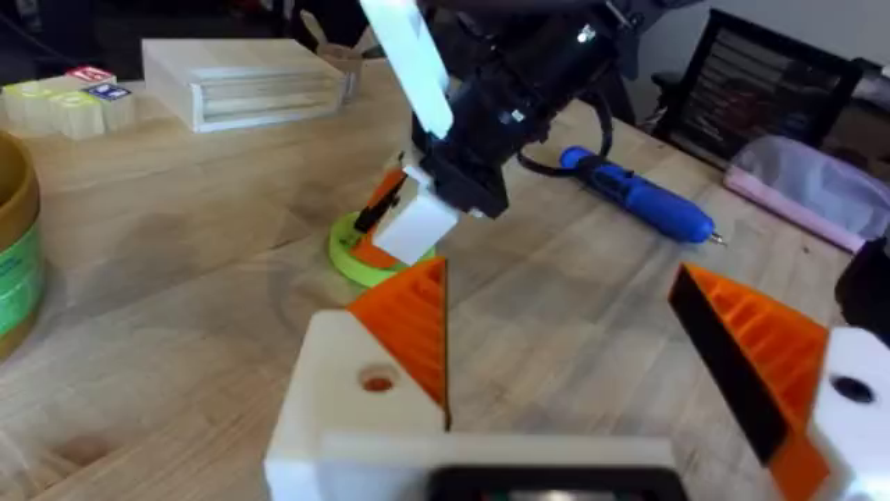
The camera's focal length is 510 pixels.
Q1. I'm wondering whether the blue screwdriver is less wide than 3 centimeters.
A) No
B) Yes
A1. A

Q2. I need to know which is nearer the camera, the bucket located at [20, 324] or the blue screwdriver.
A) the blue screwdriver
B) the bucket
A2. B

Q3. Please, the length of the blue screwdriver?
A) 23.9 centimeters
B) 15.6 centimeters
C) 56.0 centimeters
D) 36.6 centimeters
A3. A

